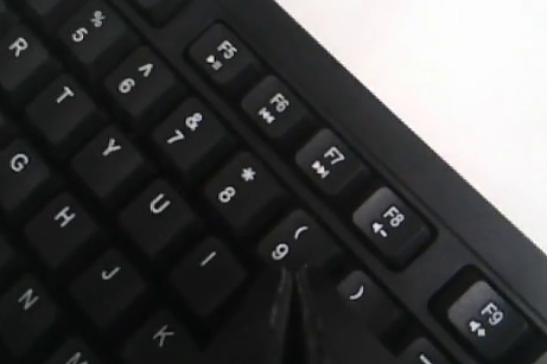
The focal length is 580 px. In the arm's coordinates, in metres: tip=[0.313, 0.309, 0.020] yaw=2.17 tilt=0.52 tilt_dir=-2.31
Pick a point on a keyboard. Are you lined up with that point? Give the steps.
Keyboard: at (134, 140)
Spot straight below the gripper: (296, 336)
Gap right in the picture ~ -0.040 m
Gap up in the picture ~ 0.044 m
Picture right, in the arm's axes = (cos(yaw), sin(yaw)) = (cos(2.17), sin(2.17)) = (-0.564, 0.826)
Picture up, in the arm's axes = (-sin(yaw), cos(yaw)) = (-0.826, -0.564)
Move = gap right * picture right + gap up * picture up = -0.040 * (-0.564, 0.826) + 0.044 * (-0.826, -0.564) = (-0.014, -0.058) m
Goal = tip + move = (0.313, 0.309) + (-0.014, -0.058) = (0.299, 0.251) m
Length of the move = sqrt((-0.014)**2 + (-0.058)**2) = 0.060 m
Lined up (within 0.02 m)? 0.060 >= 0.02, so no
